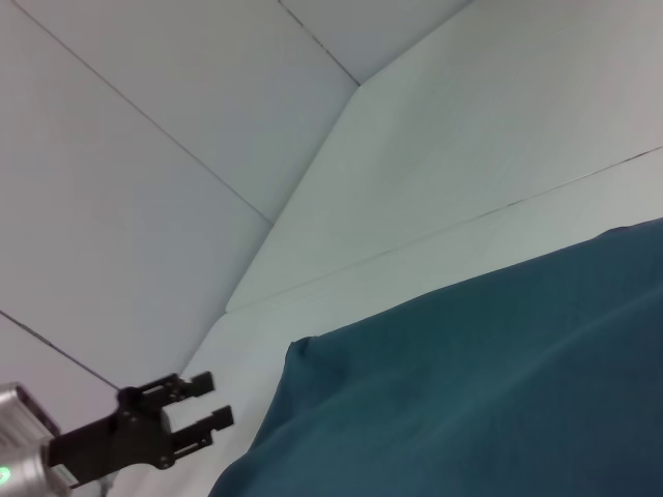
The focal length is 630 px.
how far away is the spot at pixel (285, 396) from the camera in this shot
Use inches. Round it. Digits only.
25

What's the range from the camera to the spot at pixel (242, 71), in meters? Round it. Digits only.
1.21

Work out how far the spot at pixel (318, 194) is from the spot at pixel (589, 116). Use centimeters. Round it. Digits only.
57

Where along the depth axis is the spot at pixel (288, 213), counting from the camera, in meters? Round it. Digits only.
1.13

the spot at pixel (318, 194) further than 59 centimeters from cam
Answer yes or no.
yes

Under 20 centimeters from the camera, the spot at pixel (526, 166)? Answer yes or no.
no

